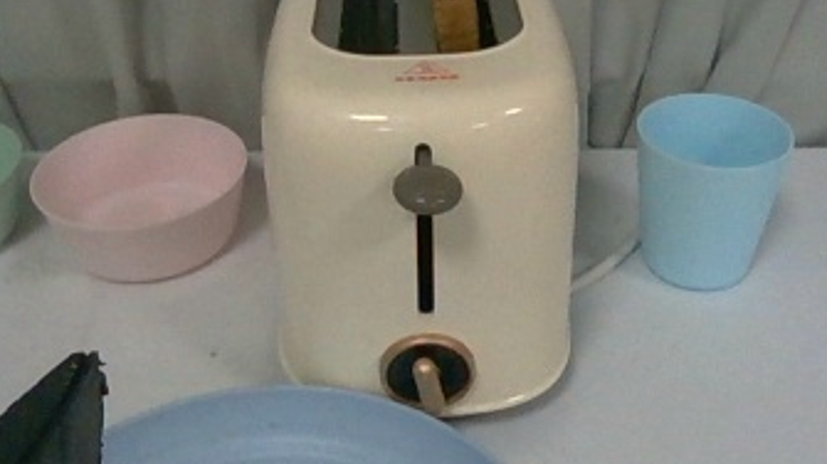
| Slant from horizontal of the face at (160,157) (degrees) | 63 |
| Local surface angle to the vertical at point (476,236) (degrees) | 2 |
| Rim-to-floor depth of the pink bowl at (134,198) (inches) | 1.6 |
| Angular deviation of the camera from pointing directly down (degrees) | 53 |
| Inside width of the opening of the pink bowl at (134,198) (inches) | 4.4 |
